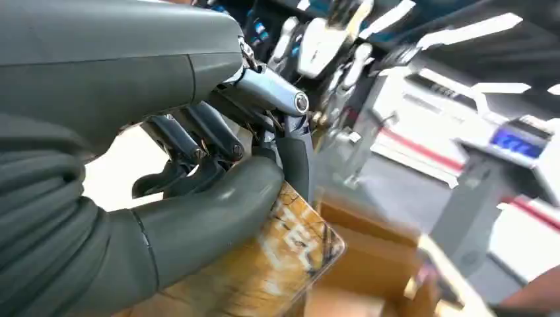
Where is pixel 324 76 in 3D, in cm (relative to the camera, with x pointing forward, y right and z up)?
(194.9, 27.4, 57.4)

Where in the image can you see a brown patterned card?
[290, 251]

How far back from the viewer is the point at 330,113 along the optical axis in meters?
2.00

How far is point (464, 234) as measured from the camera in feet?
4.01

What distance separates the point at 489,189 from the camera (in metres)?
1.19

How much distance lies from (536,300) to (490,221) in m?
0.48

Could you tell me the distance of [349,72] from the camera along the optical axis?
189.3 cm

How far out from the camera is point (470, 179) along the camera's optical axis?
129.1 centimetres

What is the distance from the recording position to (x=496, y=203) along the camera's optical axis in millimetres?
1202

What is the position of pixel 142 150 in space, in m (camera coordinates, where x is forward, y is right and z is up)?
(0.490, -0.248, 0.016)

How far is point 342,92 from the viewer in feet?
6.29

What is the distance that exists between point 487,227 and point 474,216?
7.8 cm

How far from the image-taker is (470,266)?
123.7 centimetres
